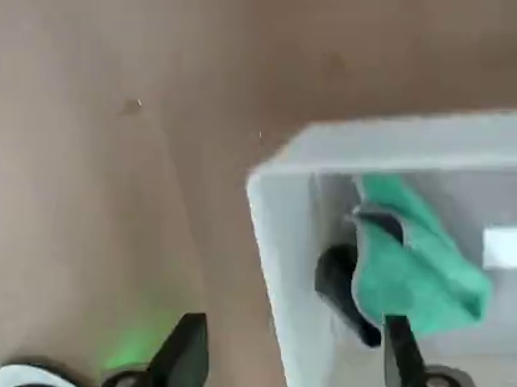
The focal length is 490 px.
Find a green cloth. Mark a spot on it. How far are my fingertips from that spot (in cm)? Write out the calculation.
Where the fingertips would meet: pixel (297, 335), depth ≈ 15.6 cm
Green cloth: pixel (416, 276), depth ≈ 35.3 cm
Forward = object depth - fingertip depth = 35.3 - 15.6 = 19.7 cm
Right of the fingertips ≈ 7.6 cm
Down from the fingertips ≈ 2.1 cm
Distance = √(forward² + right² + down²) = √(19.7² + 7.6² + 2.1²) = 21.2 cm
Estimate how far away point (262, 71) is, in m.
0.35
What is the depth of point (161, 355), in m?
0.12
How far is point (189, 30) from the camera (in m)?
0.35
